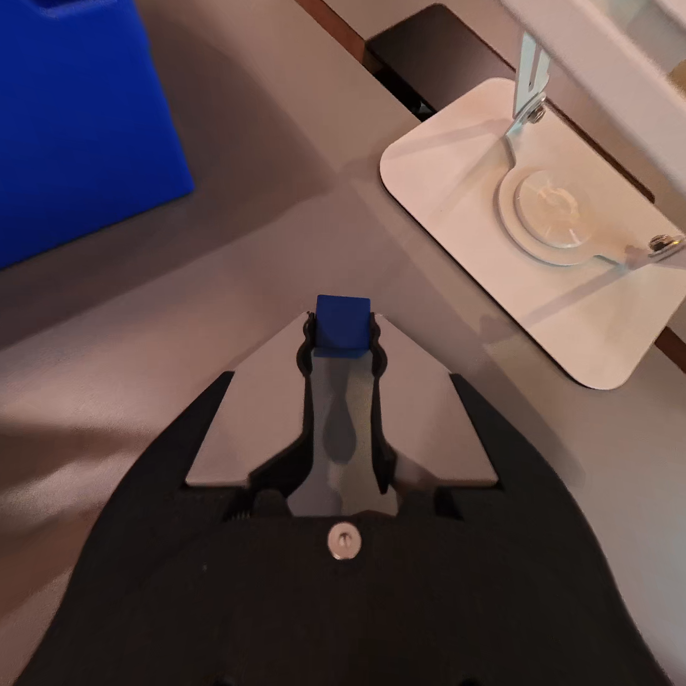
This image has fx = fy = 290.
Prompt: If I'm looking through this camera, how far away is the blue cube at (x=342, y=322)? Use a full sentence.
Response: The camera is separated from the blue cube at (x=342, y=322) by 5.2 inches.

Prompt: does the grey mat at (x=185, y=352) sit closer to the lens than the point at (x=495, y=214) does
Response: Yes.

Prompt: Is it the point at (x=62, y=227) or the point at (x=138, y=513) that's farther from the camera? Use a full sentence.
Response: In this photo, of the point at (x=62, y=227) and the point at (x=138, y=513), the more distant one is the point at (x=62, y=227).

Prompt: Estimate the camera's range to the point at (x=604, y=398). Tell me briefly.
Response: The depth of the point at (x=604, y=398) is 7.5 inches.

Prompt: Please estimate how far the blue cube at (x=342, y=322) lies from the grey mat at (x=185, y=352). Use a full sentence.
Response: The Euclidean distance from the blue cube at (x=342, y=322) to the grey mat at (x=185, y=352) measures 3.6 inches.

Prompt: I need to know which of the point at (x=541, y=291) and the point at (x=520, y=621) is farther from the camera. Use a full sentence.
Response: Of the pair the point at (x=541, y=291) and the point at (x=520, y=621), the one farther out is the point at (x=541, y=291).

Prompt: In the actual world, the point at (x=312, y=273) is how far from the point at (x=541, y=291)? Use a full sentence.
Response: The distance from the point at (x=312, y=273) to the point at (x=541, y=291) is 6.2 inches.

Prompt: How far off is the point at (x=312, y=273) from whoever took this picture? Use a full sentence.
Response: The distance from the camera to the point at (x=312, y=273) comes out to 7.1 inches.

